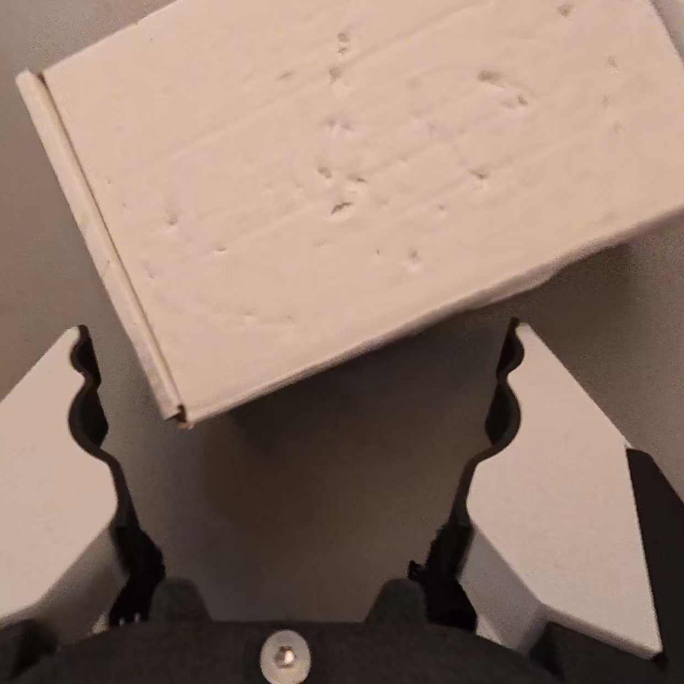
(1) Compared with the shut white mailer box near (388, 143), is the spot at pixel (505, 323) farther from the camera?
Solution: Yes
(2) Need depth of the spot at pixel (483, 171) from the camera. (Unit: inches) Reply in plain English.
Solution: Along the camera's viewing axis, the spot at pixel (483, 171) is 4.3 in out.
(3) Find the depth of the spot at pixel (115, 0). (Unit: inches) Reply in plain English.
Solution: The spot at pixel (115, 0) lies at roughly 6.8 in from the camera.
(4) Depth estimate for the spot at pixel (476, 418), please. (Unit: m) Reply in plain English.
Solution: The distance between the lens and the spot at pixel (476, 418) is 0.161 m.
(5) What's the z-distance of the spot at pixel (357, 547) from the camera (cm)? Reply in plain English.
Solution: The spot at pixel (357, 547) appears at a camera distance of 15.8 cm.
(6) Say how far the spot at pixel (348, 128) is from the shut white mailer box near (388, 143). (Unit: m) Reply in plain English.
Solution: The real-world distance between the spot at pixel (348, 128) and the shut white mailer box near (388, 143) is approximately 0.011 m.
